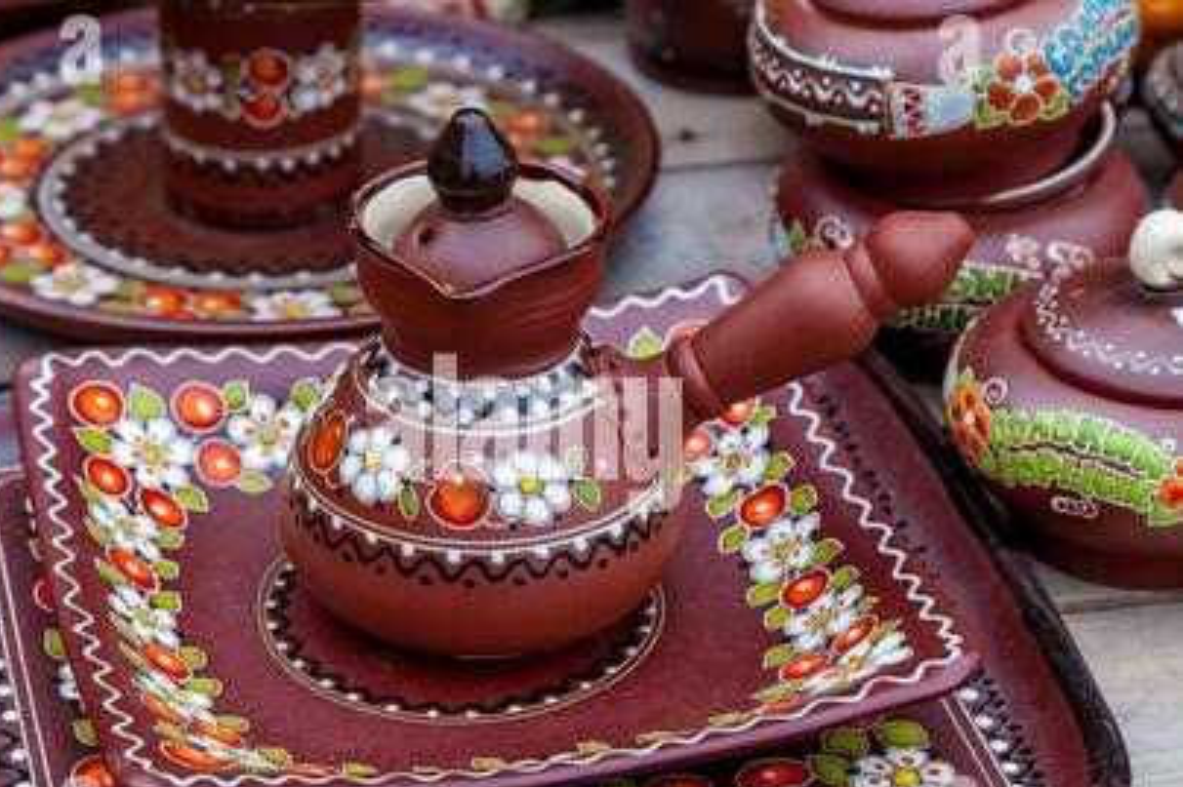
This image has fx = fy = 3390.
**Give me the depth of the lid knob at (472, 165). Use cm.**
Roughly 82.3 centimetres.

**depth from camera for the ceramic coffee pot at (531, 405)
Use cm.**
About 84.6 centimetres from the camera.

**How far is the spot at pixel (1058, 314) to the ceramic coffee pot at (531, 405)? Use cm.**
My estimate is 17.7 centimetres.

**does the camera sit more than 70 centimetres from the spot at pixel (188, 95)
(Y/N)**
Y

